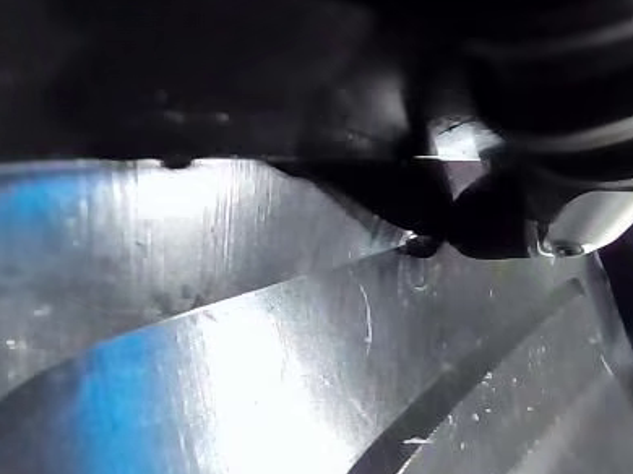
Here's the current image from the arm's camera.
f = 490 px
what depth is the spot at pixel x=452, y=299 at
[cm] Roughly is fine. About 12 cm.
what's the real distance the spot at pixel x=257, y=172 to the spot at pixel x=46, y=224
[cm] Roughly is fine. It comes to 4 cm.
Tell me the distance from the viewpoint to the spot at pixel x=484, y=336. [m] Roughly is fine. 0.12 m.
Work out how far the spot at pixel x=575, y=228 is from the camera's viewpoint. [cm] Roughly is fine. Roughly 8 cm from the viewpoint.
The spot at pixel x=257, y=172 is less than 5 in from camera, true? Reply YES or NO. YES.
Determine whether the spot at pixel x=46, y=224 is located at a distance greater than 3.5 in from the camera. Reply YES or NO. NO.
